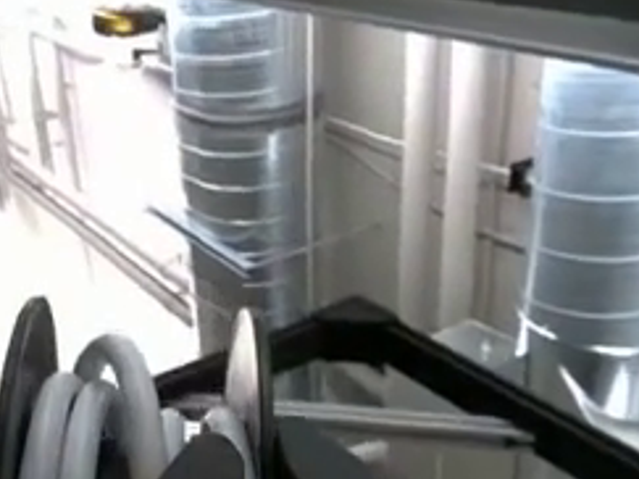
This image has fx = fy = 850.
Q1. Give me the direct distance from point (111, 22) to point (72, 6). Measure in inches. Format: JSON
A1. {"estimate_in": 20.4}

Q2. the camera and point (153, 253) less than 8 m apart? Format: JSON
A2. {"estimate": true}

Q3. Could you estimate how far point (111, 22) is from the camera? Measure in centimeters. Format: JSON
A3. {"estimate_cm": 359.9}

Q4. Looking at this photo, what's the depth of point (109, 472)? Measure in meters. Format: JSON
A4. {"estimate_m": 0.105}

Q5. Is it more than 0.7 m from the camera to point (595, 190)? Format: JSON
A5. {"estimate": true}

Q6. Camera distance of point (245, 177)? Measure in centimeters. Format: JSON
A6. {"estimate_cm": 282.7}

